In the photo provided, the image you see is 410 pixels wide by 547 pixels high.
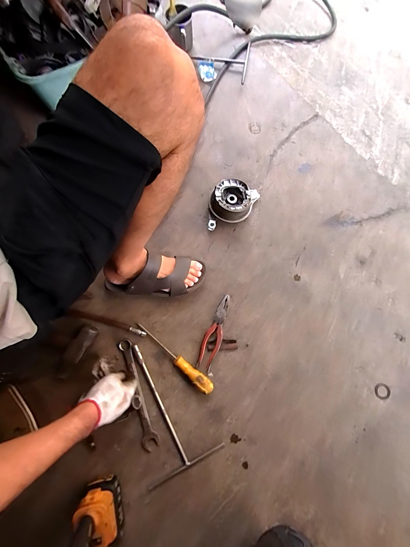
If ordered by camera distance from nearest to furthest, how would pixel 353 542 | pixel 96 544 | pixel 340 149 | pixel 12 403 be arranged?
pixel 96 544 < pixel 353 542 < pixel 12 403 < pixel 340 149

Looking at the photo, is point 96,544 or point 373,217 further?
point 373,217

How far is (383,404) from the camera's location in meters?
0.57

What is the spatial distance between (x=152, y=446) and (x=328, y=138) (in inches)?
40.24

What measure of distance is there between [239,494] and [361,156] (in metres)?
1.02

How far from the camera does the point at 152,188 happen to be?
315 mm

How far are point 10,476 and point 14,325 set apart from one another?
191 mm

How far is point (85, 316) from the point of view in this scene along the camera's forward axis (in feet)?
1.98

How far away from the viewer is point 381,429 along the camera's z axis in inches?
22.13

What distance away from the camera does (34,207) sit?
0.895ft

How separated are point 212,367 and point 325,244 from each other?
18.49 inches

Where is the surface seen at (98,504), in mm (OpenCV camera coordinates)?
(-218, 471, 461)

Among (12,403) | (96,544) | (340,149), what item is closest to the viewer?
(96,544)

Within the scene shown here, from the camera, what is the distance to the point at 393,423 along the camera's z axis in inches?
22.16

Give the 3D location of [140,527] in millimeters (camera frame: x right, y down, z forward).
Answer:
(-147, 576, 513)

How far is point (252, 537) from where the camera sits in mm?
512

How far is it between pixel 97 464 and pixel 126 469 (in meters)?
0.07

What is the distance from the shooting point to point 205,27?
802 millimetres

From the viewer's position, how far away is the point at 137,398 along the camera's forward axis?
0.55 meters

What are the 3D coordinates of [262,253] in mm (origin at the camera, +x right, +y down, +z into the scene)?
(164, -57, 648)

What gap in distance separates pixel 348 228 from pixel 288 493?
70.5 centimetres

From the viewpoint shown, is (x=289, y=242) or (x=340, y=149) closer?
(x=289, y=242)
